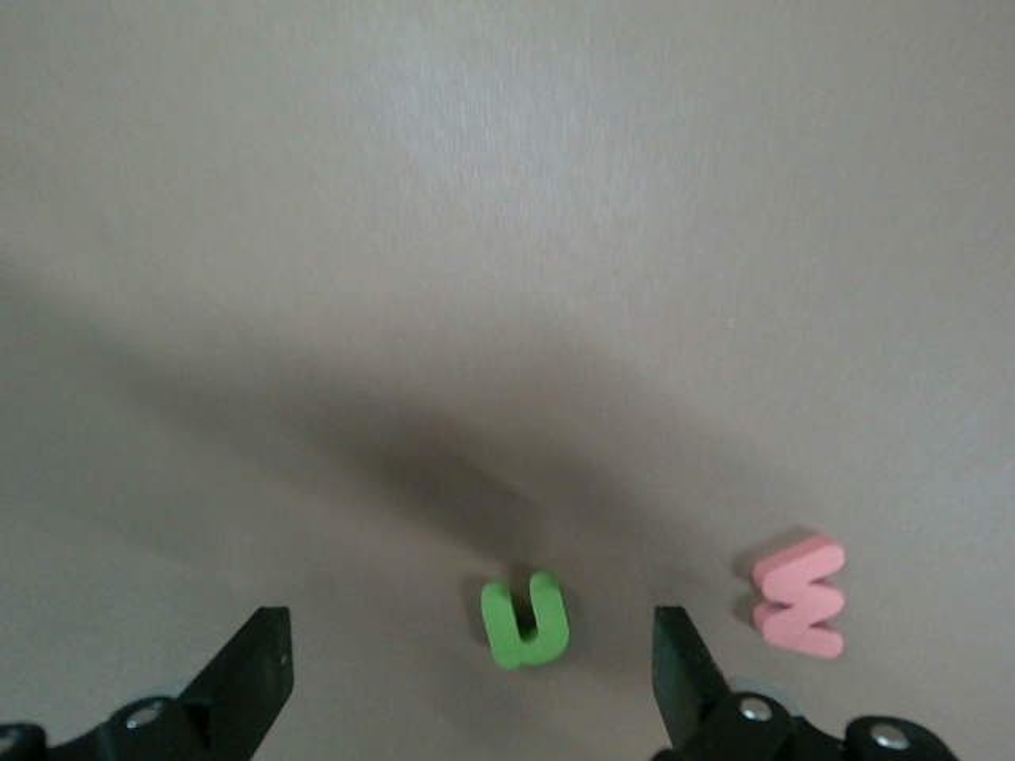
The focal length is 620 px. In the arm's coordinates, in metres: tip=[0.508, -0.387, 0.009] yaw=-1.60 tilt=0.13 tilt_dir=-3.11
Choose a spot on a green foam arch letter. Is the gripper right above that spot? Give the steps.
Green foam arch letter: at (549, 638)
Going straight down, the gripper lands at: (477, 583)
Error right in the image ≈ 0.021 m
Error up in the image ≈ -0.013 m
Image right, in the arm's axes = (cos(yaw), sin(yaw)) = (cos(-1.60), sin(-1.60)) = (-0.029, -1.000)
Image up, in the arm's axes = (-sin(yaw), cos(yaw)) = (1.000, -0.029)
Move = error right × image right + error up × image up = 0.021 × (-0.029, -1.000) + (-0.013) × (1.000, -0.029) = (-0.014, -0.021) m
Target = tip + move = (0.508, -0.387) + (-0.014, -0.021) = (0.494, -0.408) m
Length of the move = √((-0.014)² + (-0.021)²) = 0.025 m
Lined up (within 0.02 m)? 0.025 ≥ 0.02, so no
